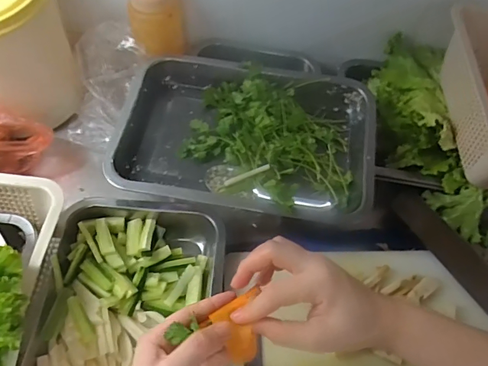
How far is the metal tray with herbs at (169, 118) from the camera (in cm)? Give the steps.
Edge pixels: (118, 118), (374, 159)
Actual size ≈ 32.2 cm
Size in the image = √((374 − 118)² + (159 − 118)²) = 259 px
Focal length ≈ 410 px
Depth = focal length × actual size ÷ size in the image = 410 × 32.2 ÷ 259 = 51.0 cm
